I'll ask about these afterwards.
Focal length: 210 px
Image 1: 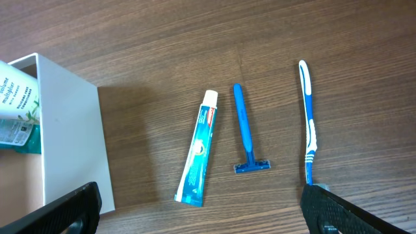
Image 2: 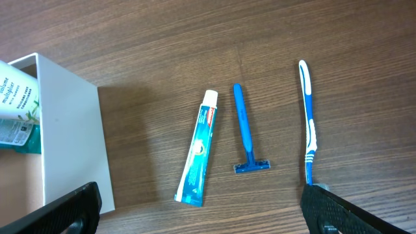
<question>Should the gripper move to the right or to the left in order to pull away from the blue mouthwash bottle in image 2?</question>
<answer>Right.</answer>
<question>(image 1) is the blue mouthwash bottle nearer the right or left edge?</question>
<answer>Left.</answer>
